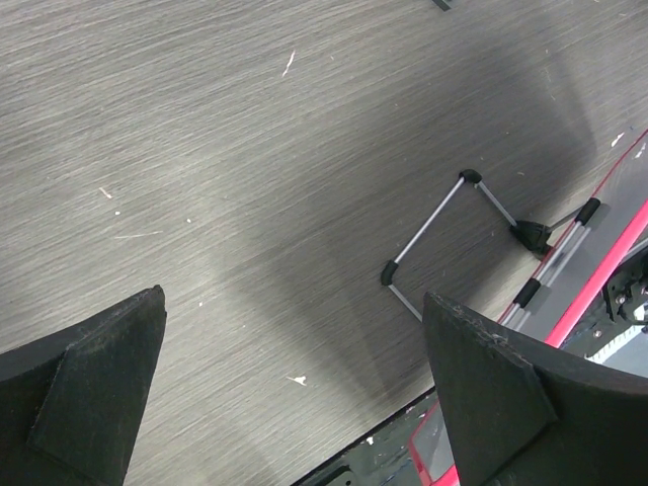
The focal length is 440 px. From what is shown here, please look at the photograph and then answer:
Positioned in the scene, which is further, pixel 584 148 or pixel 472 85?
pixel 584 148

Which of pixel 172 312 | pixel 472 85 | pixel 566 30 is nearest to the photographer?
pixel 172 312

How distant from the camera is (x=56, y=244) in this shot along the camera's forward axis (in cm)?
32.1

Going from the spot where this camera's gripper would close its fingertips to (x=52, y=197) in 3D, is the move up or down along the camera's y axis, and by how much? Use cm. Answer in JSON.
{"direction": "up", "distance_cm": 5.3}

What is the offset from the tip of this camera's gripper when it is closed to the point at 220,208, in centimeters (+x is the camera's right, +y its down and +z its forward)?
(-7.8, -4.9, 22.2)

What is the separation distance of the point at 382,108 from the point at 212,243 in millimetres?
206

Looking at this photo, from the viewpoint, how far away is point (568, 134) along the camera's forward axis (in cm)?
53.6

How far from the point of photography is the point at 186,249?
36.4 cm

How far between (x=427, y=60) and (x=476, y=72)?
6.3 centimetres

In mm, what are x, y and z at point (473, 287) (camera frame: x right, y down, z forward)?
(169, 50, 507)

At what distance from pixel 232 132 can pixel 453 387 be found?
11.81 inches

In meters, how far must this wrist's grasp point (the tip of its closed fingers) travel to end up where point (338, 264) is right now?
0.281

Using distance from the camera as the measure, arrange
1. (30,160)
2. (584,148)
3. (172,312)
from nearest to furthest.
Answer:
(30,160) < (172,312) < (584,148)

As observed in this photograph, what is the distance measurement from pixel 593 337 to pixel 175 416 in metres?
0.547

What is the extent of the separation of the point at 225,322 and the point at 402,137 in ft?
0.809

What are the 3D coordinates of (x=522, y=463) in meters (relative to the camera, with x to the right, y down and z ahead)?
(0.038, 0.042, 0.085)

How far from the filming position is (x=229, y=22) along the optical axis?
0.352m

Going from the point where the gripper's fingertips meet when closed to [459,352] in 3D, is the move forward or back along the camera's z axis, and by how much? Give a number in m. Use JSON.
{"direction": "back", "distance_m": 0.032}

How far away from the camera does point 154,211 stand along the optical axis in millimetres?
348

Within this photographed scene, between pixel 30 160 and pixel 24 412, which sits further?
pixel 30 160

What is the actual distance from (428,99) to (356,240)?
0.159 metres

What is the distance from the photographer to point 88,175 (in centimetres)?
32.4

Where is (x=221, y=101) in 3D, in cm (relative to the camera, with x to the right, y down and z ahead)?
(-8.5, -11.7, 35.8)

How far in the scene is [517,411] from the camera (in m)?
0.087

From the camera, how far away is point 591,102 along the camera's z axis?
544 millimetres

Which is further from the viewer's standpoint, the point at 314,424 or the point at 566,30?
the point at 566,30

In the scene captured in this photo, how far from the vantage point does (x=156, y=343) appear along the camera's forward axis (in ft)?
0.449
